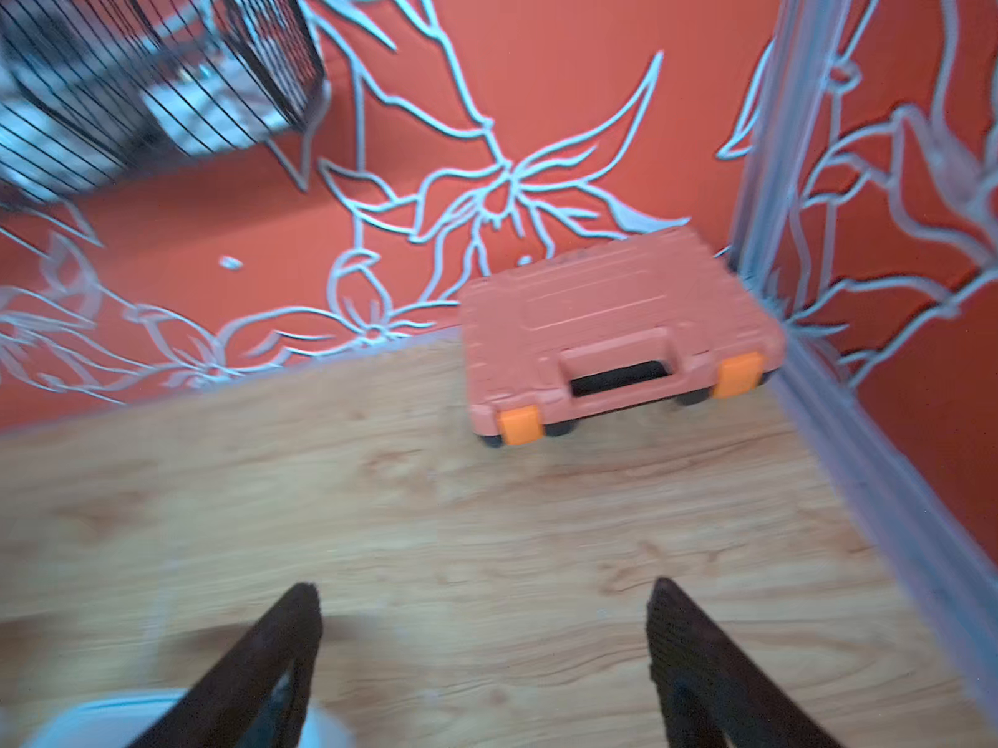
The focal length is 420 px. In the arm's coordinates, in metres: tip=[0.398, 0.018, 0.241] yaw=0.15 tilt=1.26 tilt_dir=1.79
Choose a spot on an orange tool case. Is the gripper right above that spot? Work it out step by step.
Orange tool case: at (610, 331)
Spot straight below the gripper: (570, 736)
Error right in the picture: about 0.078 m
Error up in the picture: about 0.261 m
Picture right, in the arm's axes = (cos(yaw), sin(yaw)) = (cos(0.15), sin(0.15)) = (0.989, 0.149)
Picture up, in the arm's axes = (-sin(yaw), cos(yaw)) = (-0.149, 0.989)
Move = error right * picture right + error up * picture up = 0.078 * (0.989, 0.149) + 0.261 * (-0.149, 0.989) = (0.038, 0.270) m
New position = tip + move = (0.398, 0.018) + (0.038, 0.270) = (0.436, 0.288) m
Distance to move = sqrt(0.038^2 + 0.270^2) = 0.273 m
Lined up (within 0.02 m)? 0.273 >= 0.02, so no
